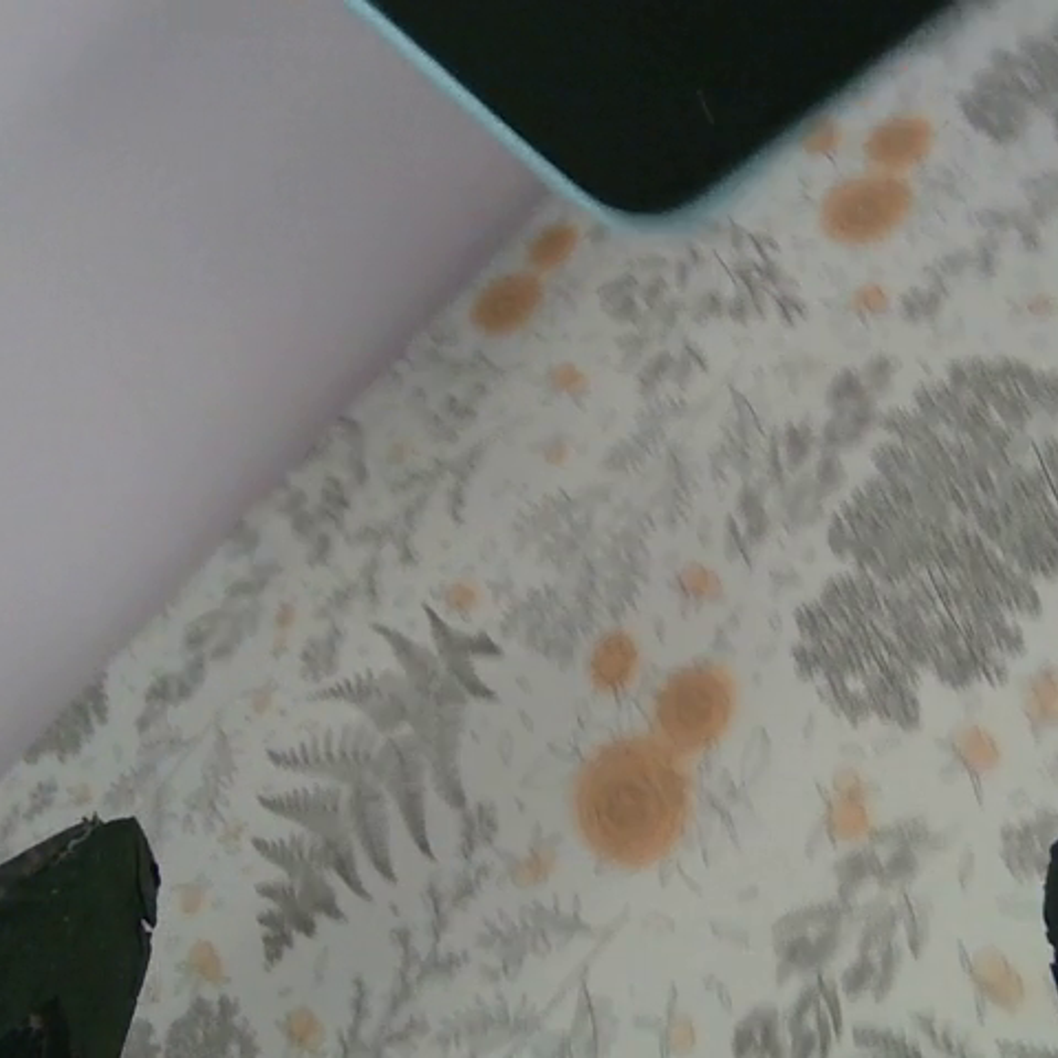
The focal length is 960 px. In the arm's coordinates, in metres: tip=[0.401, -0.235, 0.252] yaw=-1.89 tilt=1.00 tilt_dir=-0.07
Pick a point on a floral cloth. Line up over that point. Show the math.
Floral cloth: at (907, 519)
Going straight down, the gripper lands at: (895, 1002)
Offset right in the picture: about 0.030 m
Offset up in the picture: about 0.161 m
Picture right, in the arm's axes = (cos(yaw), sin(yaw)) = (cos(-1.89), sin(-1.89)) = (-0.314, -0.949)
Picture up, in the arm's axes = (-sin(yaw), cos(yaw)) = (0.949, -0.314)
Move = offset right * picture right + offset up * picture up = 0.030 * (-0.314, -0.949) + 0.161 * (0.949, -0.314) = (0.143, -0.079) m
Target = tip + move = (0.401, -0.235) + (0.143, -0.079) = (0.544, -0.314) m
Distance to move = sqrt(0.143^2 + (-0.079)^2) = 0.163 m
Lined up to begin with (within 0.02 m)? 0.163 >= 0.02, so no
